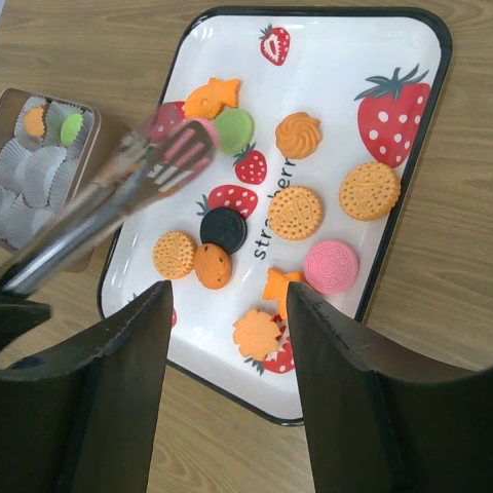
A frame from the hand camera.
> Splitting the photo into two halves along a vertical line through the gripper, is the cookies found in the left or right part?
right
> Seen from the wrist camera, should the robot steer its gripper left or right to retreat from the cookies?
left
